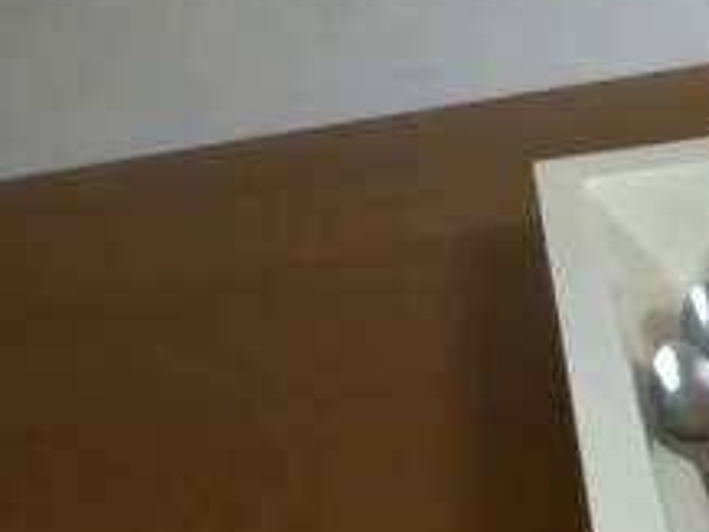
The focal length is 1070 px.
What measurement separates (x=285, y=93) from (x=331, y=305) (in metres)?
0.201

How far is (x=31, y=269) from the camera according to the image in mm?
556

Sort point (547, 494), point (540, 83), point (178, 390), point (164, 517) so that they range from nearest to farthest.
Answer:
point (547, 494) → point (164, 517) → point (178, 390) → point (540, 83)

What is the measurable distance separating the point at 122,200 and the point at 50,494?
240mm

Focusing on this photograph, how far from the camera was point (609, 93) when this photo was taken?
0.590m

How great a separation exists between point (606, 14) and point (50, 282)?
331 mm

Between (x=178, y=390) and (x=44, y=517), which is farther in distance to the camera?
(x=178, y=390)

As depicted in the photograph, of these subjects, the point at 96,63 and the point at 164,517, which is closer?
the point at 164,517

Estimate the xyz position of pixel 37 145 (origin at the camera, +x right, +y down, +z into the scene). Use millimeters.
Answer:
(-189, -73, 656)

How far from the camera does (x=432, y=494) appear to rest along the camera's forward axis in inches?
13.93

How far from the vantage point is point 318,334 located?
1.471 feet

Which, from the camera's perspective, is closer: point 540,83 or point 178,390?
point 178,390

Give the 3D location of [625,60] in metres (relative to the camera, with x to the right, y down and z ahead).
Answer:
(0.157, -0.119, 0.599)

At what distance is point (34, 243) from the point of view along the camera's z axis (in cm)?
58.1

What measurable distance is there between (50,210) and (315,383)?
26.1 cm

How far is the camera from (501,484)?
0.351 m

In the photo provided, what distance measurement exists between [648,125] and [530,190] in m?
0.083

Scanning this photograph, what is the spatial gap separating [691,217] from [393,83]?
0.823ft

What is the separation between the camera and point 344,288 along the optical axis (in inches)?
18.68

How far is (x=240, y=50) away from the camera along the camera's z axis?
61.5 cm

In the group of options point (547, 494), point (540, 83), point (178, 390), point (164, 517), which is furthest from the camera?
point (540, 83)

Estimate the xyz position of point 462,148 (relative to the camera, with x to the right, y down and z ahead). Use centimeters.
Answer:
(5.9, -6.4, 56.9)

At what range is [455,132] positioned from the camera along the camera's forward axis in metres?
0.591
